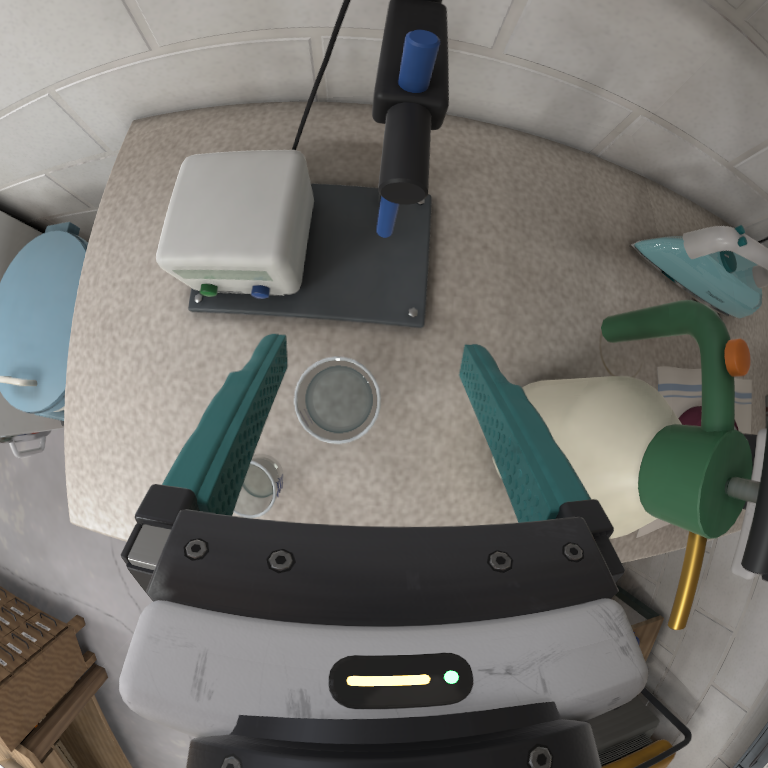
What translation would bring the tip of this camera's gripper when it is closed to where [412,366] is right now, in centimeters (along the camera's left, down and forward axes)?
(-3.4, -0.5, 21.7)

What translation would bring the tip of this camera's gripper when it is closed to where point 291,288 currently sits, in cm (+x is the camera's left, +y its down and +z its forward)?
(8.5, -7.8, 16.9)

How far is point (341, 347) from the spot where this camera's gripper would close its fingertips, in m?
0.217

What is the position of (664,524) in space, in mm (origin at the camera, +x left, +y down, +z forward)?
(-420, 210, 408)

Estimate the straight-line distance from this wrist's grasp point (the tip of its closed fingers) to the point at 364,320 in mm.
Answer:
210

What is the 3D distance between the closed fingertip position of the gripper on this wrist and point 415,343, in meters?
0.223

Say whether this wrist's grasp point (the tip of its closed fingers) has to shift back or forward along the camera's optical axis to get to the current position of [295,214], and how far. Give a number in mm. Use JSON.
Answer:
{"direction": "forward", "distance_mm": 113}

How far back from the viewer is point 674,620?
147 mm

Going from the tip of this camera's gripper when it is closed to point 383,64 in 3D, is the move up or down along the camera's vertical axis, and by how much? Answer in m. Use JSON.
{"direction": "up", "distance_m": 0.116}

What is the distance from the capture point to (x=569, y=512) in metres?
0.077

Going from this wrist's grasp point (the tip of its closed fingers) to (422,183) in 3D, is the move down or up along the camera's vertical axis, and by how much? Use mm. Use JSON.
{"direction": "up", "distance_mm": 55}

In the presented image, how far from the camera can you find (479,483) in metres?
0.388

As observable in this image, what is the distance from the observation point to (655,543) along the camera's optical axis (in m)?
0.408

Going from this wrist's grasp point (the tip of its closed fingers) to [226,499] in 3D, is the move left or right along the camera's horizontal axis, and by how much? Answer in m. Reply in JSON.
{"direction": "left", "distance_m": 0.037}

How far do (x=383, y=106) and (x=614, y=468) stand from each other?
24.3 centimetres

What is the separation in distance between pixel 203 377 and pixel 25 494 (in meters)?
1.820

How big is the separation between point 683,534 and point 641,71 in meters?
0.648

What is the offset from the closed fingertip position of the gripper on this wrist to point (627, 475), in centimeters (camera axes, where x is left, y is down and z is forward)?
(-16.4, 7.3, 3.1)

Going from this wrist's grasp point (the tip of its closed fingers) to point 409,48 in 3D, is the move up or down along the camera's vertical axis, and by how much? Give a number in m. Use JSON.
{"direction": "up", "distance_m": 0.101}

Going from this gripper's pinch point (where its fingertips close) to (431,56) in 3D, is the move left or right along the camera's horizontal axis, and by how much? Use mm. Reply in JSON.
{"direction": "right", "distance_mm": 20}
